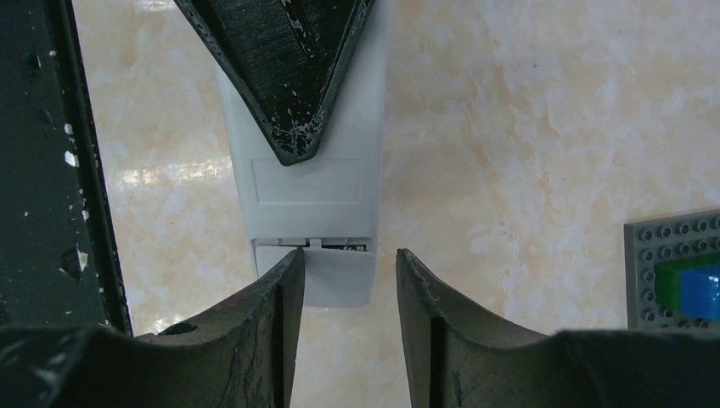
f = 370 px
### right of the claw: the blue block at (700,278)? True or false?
True.

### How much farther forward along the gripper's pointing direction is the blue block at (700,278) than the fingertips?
1.7 inches more.

